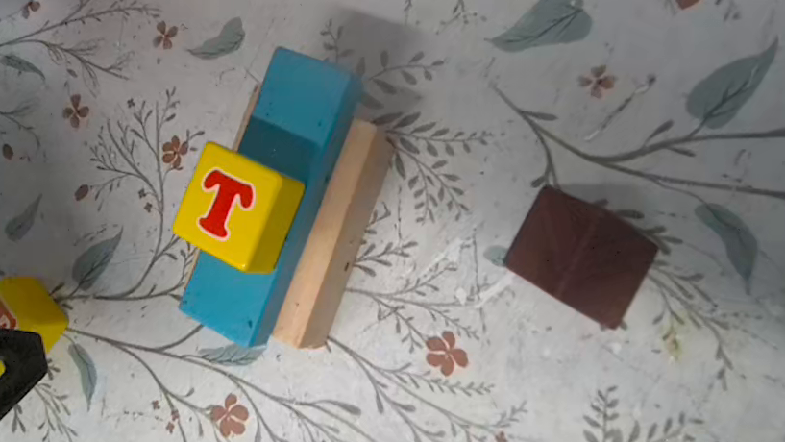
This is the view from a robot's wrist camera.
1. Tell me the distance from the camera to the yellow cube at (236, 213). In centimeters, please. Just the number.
19.1
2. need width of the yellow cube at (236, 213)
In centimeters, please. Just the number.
3.3
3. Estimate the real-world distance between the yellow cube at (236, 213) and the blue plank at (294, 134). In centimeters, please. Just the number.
3.4
